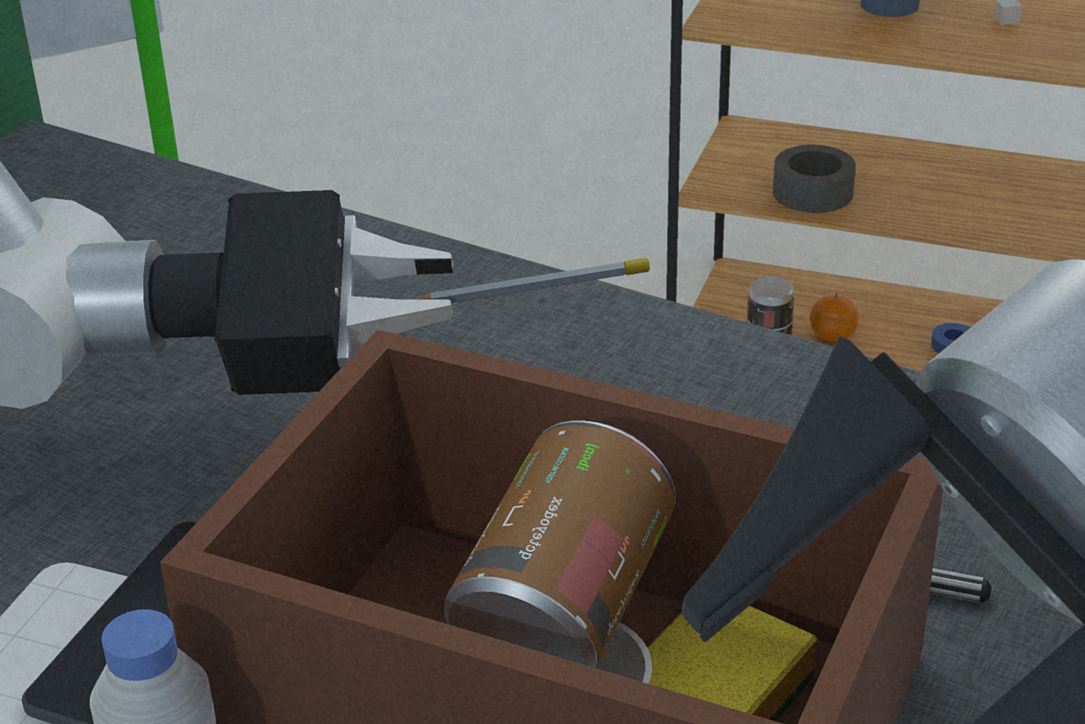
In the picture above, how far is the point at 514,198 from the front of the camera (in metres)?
3.139

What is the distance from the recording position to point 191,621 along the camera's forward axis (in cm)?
80.9

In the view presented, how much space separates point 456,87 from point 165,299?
256.0cm

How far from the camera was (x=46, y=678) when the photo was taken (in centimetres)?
89.6

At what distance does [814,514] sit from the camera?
0.393 meters

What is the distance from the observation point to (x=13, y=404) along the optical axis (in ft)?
3.294

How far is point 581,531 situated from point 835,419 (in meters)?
0.412

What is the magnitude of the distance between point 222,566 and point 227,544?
29mm

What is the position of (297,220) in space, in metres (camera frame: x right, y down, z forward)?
(-0.137, -0.079, 1.008)

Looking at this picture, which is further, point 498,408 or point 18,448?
point 18,448

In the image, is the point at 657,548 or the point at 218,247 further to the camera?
the point at 218,247

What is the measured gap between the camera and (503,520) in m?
0.816

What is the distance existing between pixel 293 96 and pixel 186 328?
8.373 feet

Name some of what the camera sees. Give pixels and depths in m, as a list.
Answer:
- can (566, 543): 0.798 m

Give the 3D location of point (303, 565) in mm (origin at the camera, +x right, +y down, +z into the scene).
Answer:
(-118, 101, 895)

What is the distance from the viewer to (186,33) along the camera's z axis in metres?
3.744

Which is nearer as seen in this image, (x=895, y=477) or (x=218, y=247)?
(x=895, y=477)

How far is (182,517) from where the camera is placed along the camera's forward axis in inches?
39.96
